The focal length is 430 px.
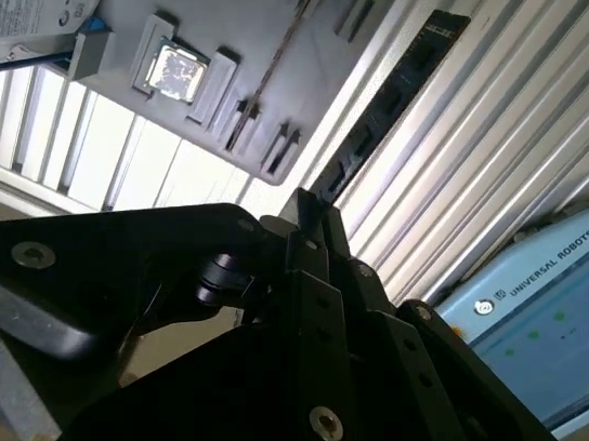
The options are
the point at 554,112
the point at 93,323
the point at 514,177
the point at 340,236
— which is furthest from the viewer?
the point at 514,177

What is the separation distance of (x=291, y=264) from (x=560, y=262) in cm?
33.0

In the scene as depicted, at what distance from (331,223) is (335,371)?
2.97 inches

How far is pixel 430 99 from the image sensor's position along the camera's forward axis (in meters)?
0.32

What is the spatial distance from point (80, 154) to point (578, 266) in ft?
1.39

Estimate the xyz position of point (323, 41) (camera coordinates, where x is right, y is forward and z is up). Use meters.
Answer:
(0.020, 0.299, 0.124)

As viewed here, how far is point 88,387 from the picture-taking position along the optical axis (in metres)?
0.07

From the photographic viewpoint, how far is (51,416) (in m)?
0.06

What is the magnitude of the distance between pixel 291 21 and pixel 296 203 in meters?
0.20

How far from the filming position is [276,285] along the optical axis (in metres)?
0.10

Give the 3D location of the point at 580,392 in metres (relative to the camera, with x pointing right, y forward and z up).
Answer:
(0.289, 0.422, -0.175)

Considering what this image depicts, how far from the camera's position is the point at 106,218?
0.09 m

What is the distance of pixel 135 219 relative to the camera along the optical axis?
94 millimetres

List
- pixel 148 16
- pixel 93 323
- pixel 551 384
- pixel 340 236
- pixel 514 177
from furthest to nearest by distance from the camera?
1. pixel 551 384
2. pixel 514 177
3. pixel 148 16
4. pixel 340 236
5. pixel 93 323

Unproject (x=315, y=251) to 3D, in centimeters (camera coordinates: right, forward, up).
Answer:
(0.6, 11.2, -0.8)

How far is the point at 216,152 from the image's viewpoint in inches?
13.39

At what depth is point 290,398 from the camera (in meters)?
0.06

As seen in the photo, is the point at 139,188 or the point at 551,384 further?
the point at 551,384

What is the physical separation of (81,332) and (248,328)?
0.104ft

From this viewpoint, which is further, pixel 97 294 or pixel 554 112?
pixel 554 112

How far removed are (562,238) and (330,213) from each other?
27.6 centimetres

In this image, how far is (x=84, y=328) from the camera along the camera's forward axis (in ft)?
0.21

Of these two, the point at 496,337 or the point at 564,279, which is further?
the point at 496,337
